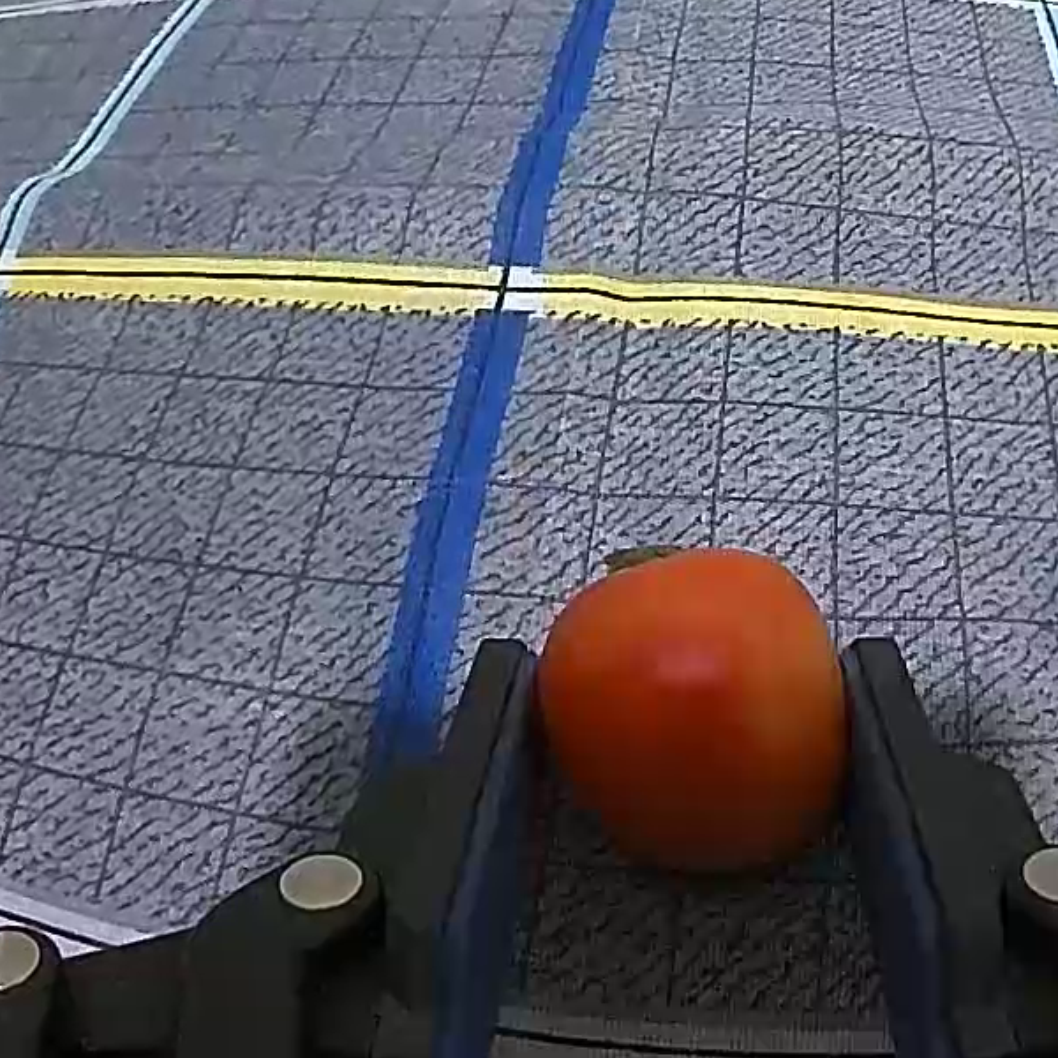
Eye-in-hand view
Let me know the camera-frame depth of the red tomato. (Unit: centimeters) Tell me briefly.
Roughly 9.9cm from the viewpoint.

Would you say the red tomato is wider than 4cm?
No

